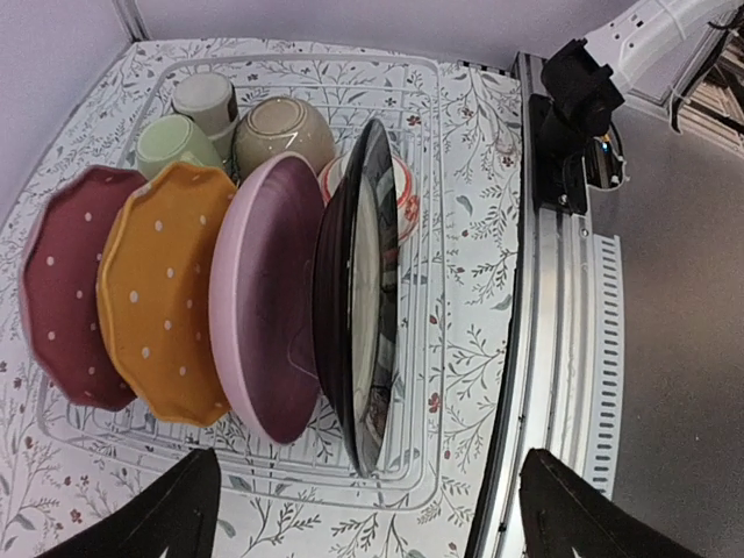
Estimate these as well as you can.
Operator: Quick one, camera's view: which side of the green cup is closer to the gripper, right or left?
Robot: Right
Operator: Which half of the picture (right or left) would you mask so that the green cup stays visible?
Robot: Right
